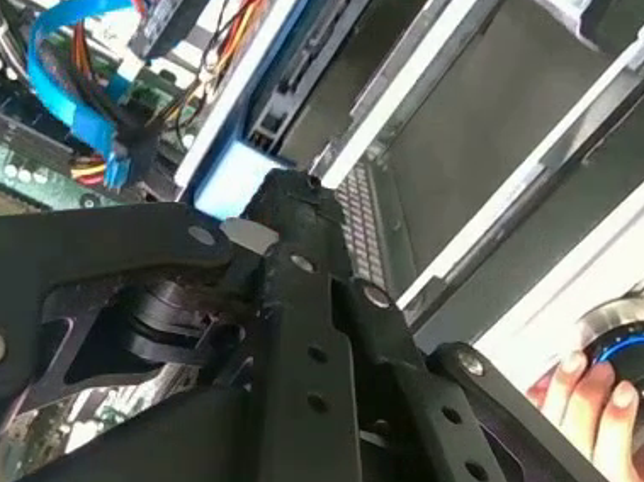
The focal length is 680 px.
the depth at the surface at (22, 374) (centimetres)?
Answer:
6.6 centimetres
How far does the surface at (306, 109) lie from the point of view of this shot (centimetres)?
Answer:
19.4 centimetres
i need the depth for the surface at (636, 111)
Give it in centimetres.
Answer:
17.4 centimetres
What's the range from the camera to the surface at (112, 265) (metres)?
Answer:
0.091 metres
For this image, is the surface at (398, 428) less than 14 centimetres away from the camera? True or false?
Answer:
true
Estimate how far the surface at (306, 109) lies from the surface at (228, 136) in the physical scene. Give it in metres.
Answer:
0.025 metres
